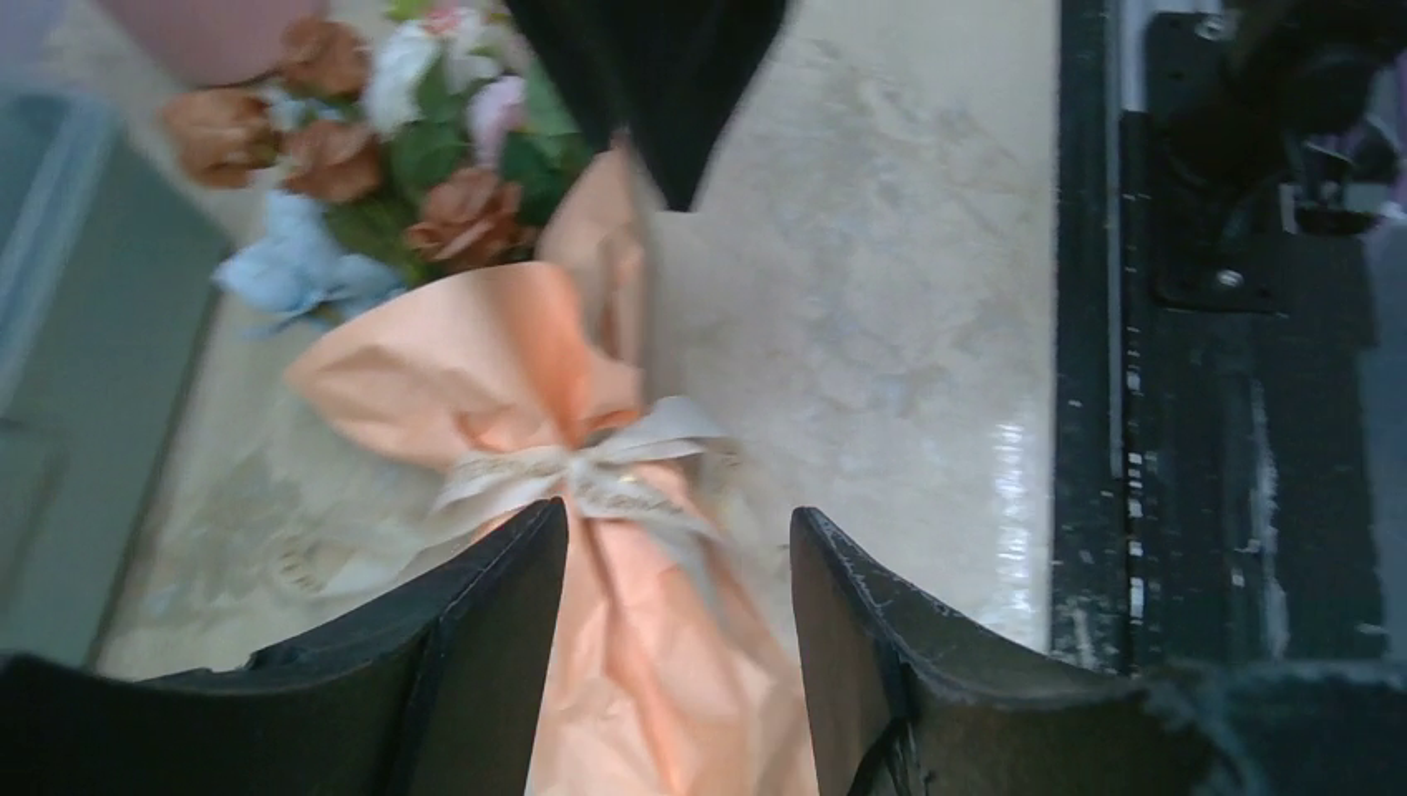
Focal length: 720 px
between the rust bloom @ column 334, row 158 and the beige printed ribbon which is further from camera The beige printed ribbon.
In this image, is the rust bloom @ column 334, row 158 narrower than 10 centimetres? Yes.
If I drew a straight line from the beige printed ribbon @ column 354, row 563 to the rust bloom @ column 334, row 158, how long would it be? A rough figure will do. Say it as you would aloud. Twenty-one centimetres.
